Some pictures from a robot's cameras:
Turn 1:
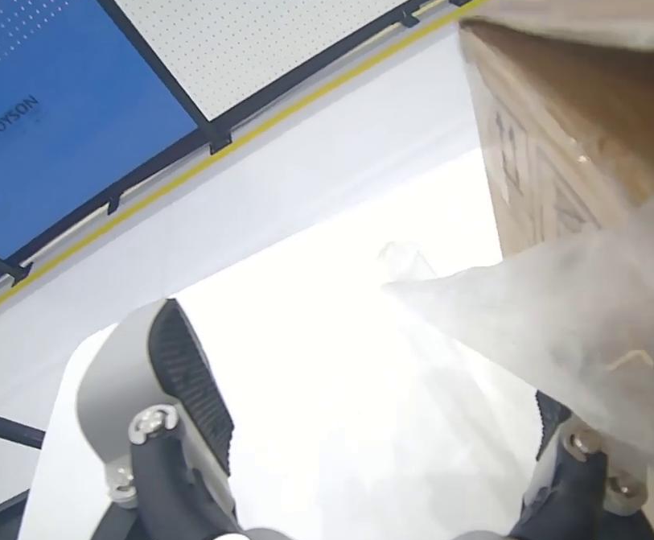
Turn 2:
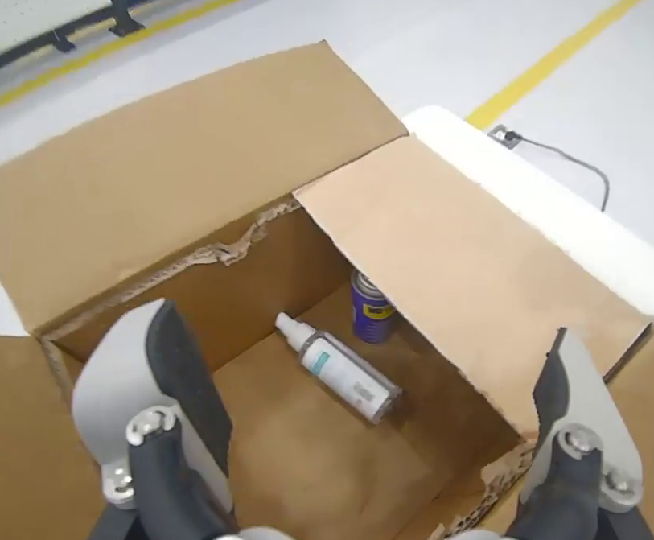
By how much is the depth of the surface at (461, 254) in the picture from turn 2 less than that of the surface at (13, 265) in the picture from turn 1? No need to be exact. 215 cm
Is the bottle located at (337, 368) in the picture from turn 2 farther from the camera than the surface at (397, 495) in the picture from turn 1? yes
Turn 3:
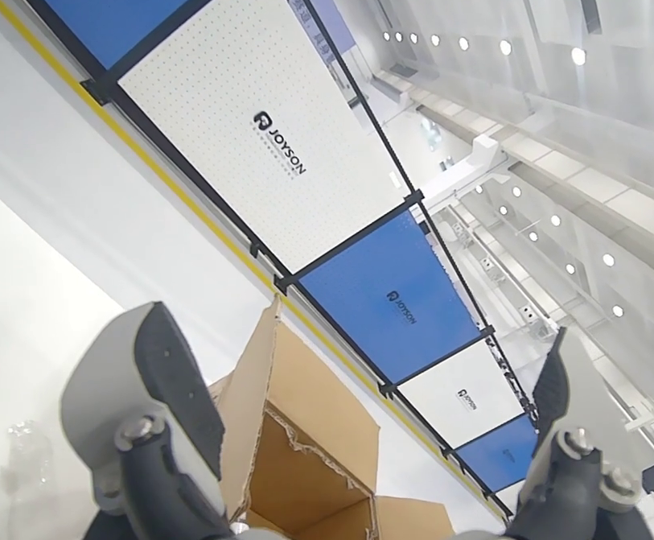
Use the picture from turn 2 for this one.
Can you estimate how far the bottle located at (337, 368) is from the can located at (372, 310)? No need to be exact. 6 cm
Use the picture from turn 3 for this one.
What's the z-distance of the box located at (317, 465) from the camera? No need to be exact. 50 cm
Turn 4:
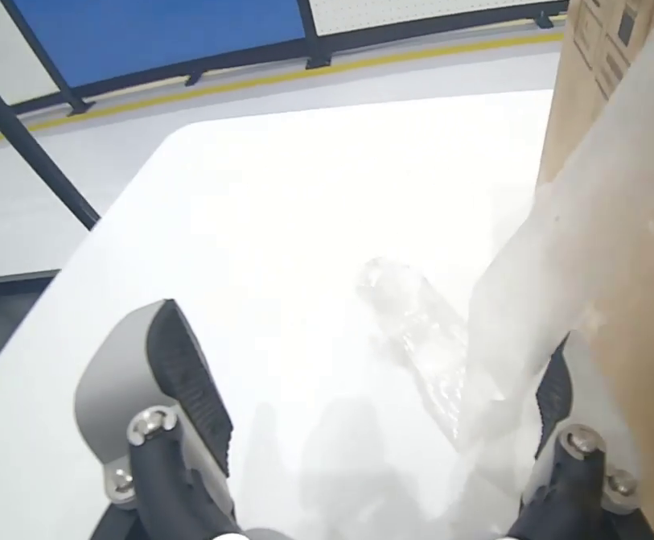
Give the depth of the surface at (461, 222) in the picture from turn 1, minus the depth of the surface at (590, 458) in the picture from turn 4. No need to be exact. 22 cm
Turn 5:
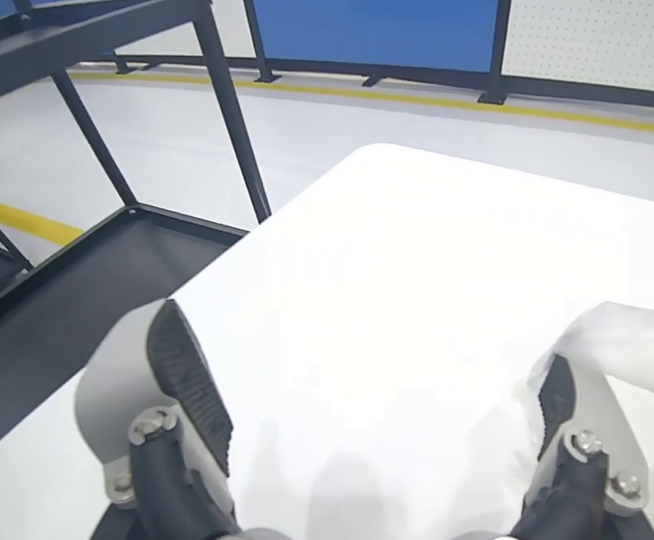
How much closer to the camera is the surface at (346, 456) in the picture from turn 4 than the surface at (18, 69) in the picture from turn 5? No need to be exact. 16 cm
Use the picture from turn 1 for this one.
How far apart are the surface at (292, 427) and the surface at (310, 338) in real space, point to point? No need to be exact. 7 cm
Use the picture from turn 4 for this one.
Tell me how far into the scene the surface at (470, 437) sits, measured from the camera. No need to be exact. 16 cm
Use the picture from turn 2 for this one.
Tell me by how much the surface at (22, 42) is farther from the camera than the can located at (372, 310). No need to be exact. 152 cm
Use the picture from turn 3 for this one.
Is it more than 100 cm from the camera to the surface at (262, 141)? yes
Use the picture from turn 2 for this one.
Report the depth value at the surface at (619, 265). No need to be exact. 43 cm
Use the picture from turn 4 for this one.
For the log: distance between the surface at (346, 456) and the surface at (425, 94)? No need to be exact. 180 cm
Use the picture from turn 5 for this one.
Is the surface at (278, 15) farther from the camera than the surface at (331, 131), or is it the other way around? the surface at (278, 15)
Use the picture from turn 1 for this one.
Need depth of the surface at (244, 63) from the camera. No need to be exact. 202 cm
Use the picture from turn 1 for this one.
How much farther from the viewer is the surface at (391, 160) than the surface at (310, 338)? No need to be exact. 116 cm
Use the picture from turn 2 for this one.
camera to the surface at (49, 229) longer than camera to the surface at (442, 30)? no
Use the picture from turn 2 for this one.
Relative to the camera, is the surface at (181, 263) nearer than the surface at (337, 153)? yes
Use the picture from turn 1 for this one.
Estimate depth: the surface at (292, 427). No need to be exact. 25 cm
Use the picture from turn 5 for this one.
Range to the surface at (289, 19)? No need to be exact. 237 cm
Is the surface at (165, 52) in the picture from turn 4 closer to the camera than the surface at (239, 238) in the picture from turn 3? yes
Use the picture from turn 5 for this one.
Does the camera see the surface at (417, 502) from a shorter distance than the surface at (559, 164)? yes
